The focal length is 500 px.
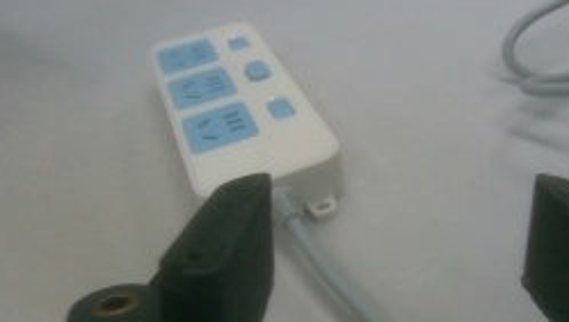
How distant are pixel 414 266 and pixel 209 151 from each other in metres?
0.11

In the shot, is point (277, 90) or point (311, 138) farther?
point (277, 90)

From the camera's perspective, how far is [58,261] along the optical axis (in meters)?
0.25

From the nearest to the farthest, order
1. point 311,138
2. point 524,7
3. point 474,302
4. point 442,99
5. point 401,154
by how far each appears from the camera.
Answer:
point 474,302 → point 311,138 → point 401,154 → point 442,99 → point 524,7

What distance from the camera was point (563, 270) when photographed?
0.265ft

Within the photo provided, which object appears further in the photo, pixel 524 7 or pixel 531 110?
pixel 524 7

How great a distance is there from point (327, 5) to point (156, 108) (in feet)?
0.57

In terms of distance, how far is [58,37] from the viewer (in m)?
0.44

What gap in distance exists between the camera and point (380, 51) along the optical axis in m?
0.35

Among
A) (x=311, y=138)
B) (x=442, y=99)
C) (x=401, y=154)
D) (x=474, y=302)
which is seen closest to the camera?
(x=474, y=302)

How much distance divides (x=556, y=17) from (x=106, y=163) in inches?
13.06

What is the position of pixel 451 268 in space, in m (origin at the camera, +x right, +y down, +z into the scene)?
(0.073, 0.047, 0.208)

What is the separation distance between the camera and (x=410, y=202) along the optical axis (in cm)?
24.1

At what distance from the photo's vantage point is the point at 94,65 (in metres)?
0.39

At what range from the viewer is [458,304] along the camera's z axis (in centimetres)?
19.5

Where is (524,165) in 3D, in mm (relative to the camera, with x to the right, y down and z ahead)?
(126, 2, 246)

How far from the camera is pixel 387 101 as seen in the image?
30.6 centimetres

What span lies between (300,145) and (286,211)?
0.04 m

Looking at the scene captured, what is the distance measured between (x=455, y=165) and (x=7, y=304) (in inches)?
8.70

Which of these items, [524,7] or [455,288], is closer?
[455,288]

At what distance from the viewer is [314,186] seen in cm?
23.5

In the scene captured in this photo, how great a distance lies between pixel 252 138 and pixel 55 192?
0.12 m

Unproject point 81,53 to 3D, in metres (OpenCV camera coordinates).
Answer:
(-0.154, -0.083, 0.411)
